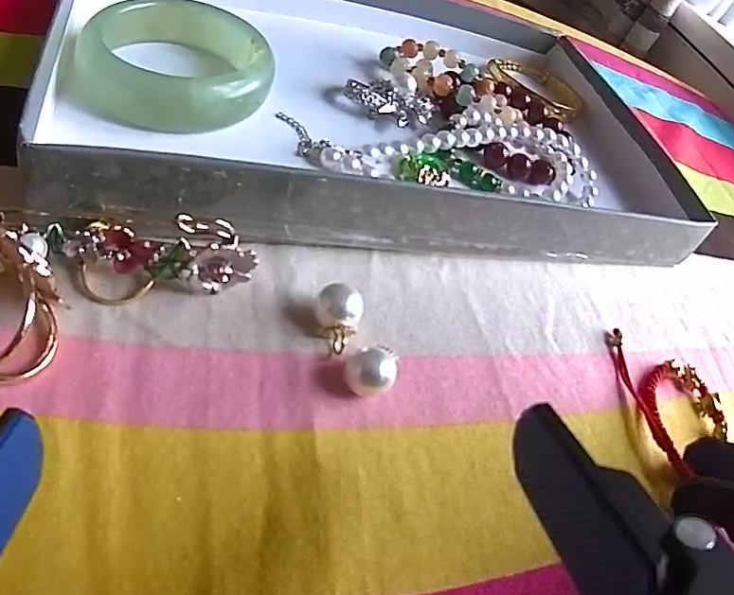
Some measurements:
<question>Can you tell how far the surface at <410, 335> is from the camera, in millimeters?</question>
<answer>I'd estimate 177 mm.</answer>
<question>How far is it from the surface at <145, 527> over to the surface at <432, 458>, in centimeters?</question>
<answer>Around 7.6 cm.</answer>
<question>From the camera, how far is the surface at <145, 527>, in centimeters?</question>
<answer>Estimated at 11.4 cm.</answer>
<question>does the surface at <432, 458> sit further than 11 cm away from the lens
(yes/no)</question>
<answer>yes</answer>
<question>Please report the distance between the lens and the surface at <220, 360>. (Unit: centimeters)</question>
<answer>The camera is 14.8 cm from the surface at <220, 360>.</answer>
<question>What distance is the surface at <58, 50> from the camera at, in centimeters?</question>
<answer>Looks like 17.0 cm.</answer>
